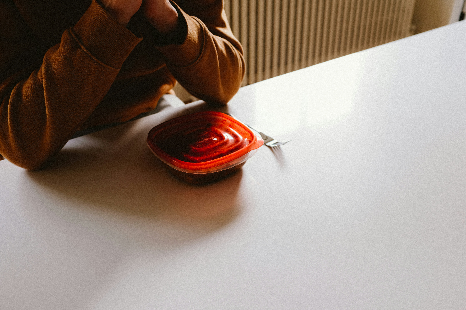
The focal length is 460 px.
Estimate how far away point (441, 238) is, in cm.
61.7
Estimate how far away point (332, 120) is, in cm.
85.6
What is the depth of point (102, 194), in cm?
70.8
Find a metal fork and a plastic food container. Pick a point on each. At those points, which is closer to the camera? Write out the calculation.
Metal fork: pixel (264, 136), depth ≈ 81.4 cm
Plastic food container: pixel (203, 146), depth ≈ 72.1 cm
Comparison: 72.1 < 81.4
Closer to the camera: plastic food container
